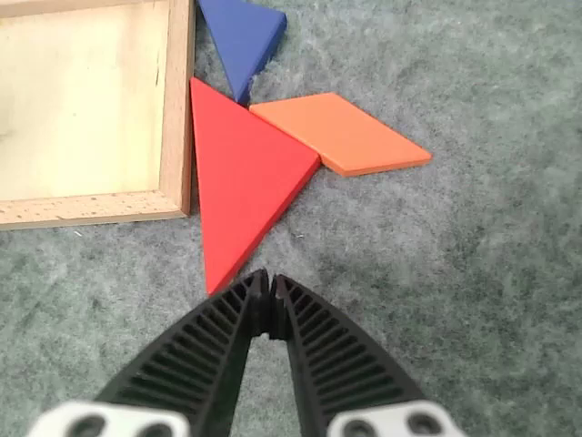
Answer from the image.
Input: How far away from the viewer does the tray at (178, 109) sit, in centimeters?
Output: Roughly 17.2 cm from the viewpoint.
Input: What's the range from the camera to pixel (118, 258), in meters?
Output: Close to 0.166 m.
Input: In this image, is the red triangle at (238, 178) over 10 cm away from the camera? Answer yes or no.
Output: Yes.
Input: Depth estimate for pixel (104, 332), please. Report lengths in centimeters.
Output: The camera is 15.8 cm from pixel (104, 332).
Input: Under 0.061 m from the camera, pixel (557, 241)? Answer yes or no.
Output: No.
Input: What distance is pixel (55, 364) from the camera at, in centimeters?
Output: Depth: 15.6 cm.
